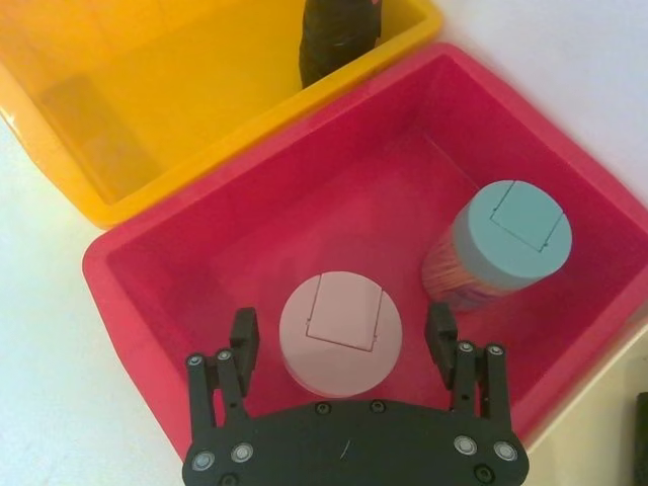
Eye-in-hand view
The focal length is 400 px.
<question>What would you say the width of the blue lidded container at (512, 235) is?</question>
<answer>Side to side, the width of the blue lidded container at (512, 235) is about 5 cm.</answer>
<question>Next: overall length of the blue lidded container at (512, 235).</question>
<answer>The length of the blue lidded container at (512, 235) is about 9 cm.</answer>
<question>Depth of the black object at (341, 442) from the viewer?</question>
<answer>The black object at (341, 442) lies at roughly 9 cm from the camera.</answer>
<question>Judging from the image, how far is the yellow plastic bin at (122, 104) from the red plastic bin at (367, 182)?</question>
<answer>The distance of the yellow plastic bin at (122, 104) from the red plastic bin at (367, 182) is about 19 cm.</answer>
